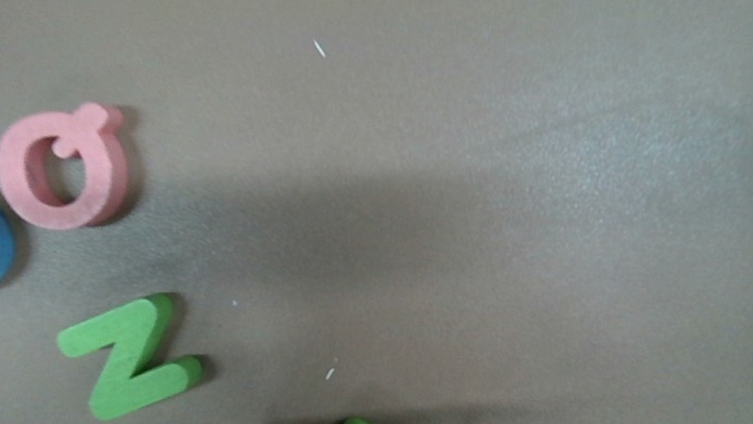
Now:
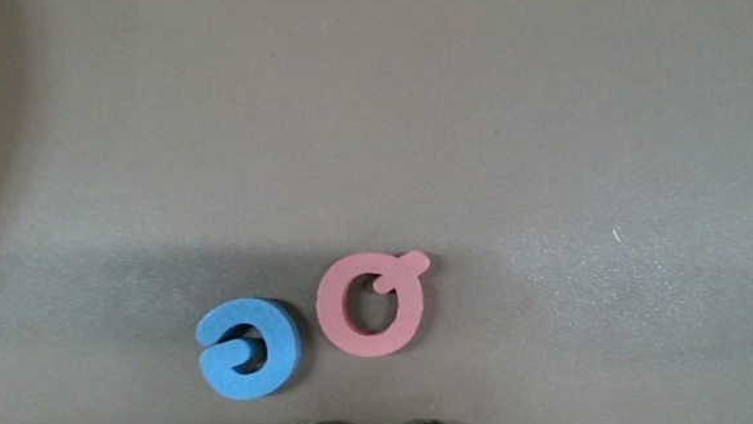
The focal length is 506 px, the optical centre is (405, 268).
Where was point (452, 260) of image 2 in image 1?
[147, 109]
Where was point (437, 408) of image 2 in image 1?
[164, 276]
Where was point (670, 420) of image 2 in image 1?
[409, 249]
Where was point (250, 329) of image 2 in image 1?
out of view
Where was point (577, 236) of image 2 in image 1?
[278, 58]
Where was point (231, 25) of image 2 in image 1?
out of view
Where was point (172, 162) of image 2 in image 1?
out of view
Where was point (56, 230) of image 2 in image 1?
out of view
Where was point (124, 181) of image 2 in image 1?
out of view
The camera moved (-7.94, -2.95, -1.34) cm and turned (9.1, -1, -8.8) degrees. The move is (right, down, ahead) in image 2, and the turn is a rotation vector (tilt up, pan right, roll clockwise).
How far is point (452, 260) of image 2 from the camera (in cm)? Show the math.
Match in image 1: (147, 109)
Lens distortion: small
Corrected for the turn = (147, 109) rotated by (-9.1, 1, 8.8) degrees = (188, 160)
Shift in x = 188 - 452 = -264 px
Pixels from centre = 188 - 405 = -217 px
Depth = (focal length * move right - pixels from centre * move ahead) / shift = (506 * (-7.94) - (-217) * (-1.34)) / (-264) = (-4017.64 - 290.78) / (-264) = -4308.42 / (-264) = 16.3 cm
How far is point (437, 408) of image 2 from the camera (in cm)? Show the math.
Match in image 1: (164, 276)
Lens distortion: small
Corrected for the turn = (164, 276) rotated by (-9.1, 1, 8.8) degrees = (168, 320)
Shift in x = 168 - 437 = -269 px
Pixels from centre = 168 - 405 = -237 px
Depth = (focal length * move right - pixels from centre * move ahead) / shift = (506 * (-7.94) - (-237) * (-1.34)) / (-269) = (-4017.64 - 317.58) / (-269) = -4335.22 / (-269) = 16.1 cm
